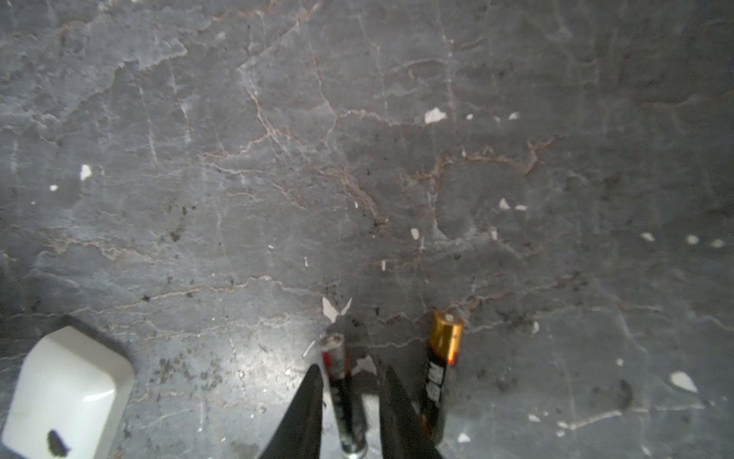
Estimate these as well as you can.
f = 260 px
Question: What is the distance between the point at 162,324 and the point at 167,101, measured point to point?
[1] 17.3 cm
[2] 8.4 cm
Answer: 2

Question: For this image, determine the depth of the point at 167,101.
[1] 9.8 cm
[2] 20.6 cm
Answer: 1

Question: How far is the point at 553,141 from where the picture was taken?
[1] 8.6 cm
[2] 4.4 cm
Answer: 1

Question: how far away is the point at 162,324 from the camera in this shot
[1] 3.7 cm
[2] 10.8 cm
[3] 6.3 cm
[4] 2.2 cm
Answer: 2

Question: I need to know if the point at 120,257 is closer than 7.5 cm to the camera.
[1] Yes
[2] No
Answer: 2

